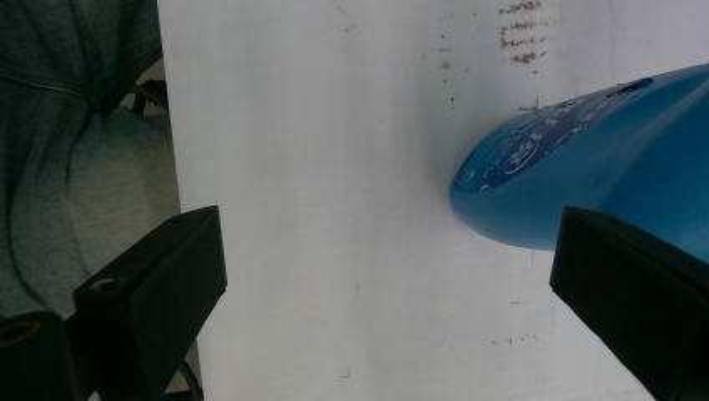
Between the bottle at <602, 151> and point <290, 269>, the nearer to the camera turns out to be the bottle at <602, 151>.
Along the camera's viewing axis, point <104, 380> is 6 centimeters out.
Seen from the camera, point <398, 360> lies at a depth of 26 centimeters.
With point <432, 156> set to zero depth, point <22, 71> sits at 9 centimeters.
